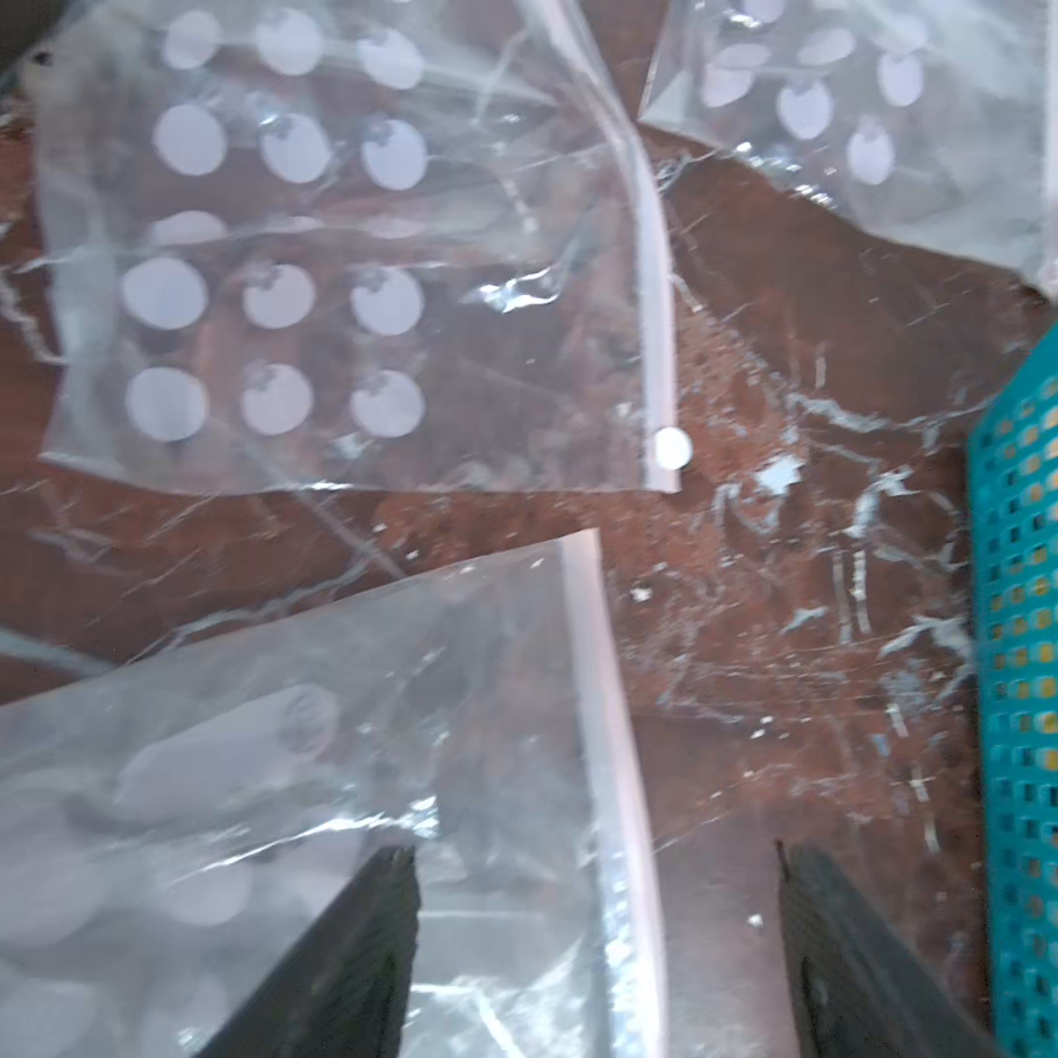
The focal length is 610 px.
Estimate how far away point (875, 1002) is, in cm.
6.5
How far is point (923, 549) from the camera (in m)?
0.256
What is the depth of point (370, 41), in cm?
25.0
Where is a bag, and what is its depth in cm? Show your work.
Pixel: (359, 256)
Endpoints: (47, 248), (667, 243)
Size in the image = √((667 − 47)² + (248 − 243)²) = 620 px
Real size ≈ 22.9 cm
Distance from the camera = focal length × real size ÷ size in the image = 610 × 22.9 ÷ 620 = 22.5 cm
